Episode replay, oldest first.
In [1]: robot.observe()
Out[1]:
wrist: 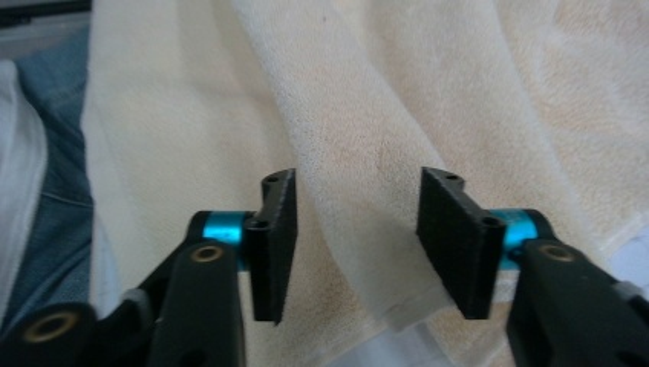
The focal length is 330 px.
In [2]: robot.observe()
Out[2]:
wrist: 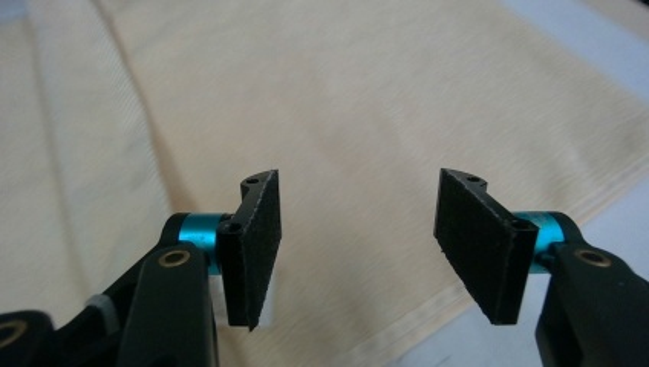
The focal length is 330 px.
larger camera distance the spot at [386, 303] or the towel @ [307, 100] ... the towel @ [307, 100]
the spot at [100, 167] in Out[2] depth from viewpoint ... 20 centimeters
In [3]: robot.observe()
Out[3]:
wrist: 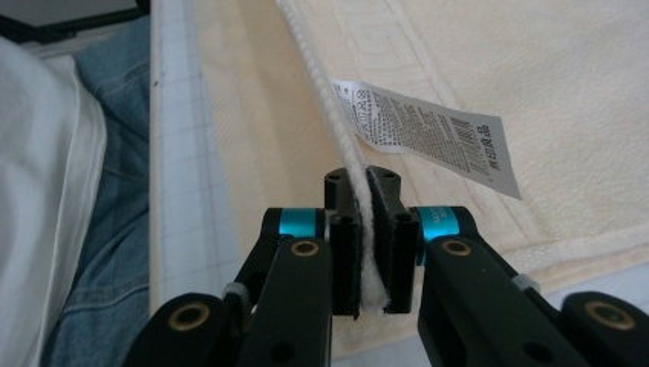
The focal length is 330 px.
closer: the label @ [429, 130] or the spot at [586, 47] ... the label @ [429, 130]
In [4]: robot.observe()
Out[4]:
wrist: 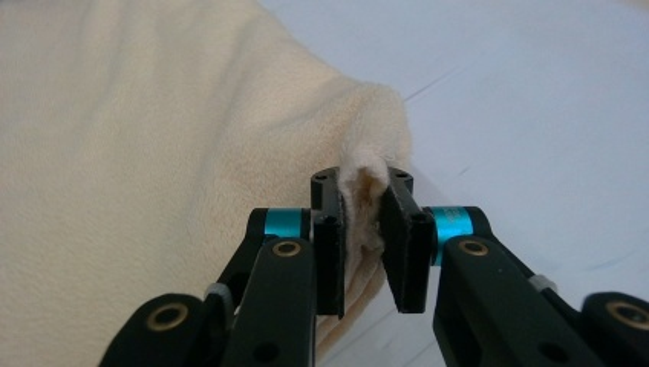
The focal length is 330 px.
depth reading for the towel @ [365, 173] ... 10 centimeters
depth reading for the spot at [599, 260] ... 15 centimeters
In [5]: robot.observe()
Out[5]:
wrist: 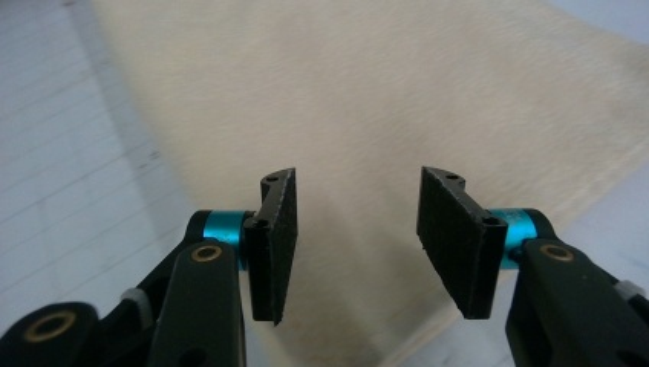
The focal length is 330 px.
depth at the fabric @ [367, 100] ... 17 centimeters
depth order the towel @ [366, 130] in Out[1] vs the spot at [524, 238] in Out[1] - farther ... the towel @ [366, 130] in Out[1]
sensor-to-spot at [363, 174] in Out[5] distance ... 15 centimeters
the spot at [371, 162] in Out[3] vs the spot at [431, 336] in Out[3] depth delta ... 9 centimeters
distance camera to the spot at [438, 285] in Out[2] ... 16 centimeters
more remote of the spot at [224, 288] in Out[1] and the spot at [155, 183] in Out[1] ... the spot at [155, 183] in Out[1]
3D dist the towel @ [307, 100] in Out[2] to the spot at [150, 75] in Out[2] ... 11 centimeters
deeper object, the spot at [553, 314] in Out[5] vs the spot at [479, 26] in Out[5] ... the spot at [479, 26] in Out[5]
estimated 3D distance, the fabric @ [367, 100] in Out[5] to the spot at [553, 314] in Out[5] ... 14 centimeters
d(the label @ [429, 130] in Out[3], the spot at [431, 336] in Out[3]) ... 8 centimeters
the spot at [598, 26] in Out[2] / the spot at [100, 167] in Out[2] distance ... 36 centimeters
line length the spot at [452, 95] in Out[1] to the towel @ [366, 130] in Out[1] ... 5 centimeters
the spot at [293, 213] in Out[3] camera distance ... 9 centimeters
